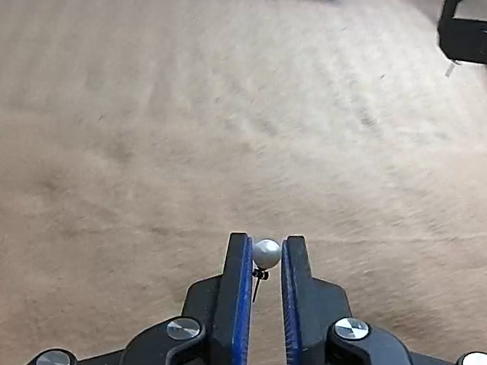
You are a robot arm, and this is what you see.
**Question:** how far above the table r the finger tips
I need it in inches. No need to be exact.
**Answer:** 2 in

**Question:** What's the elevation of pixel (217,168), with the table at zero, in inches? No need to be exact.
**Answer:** 0 in

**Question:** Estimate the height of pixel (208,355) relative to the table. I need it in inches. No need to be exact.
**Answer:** 4 in

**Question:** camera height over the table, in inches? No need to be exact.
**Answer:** 7 in

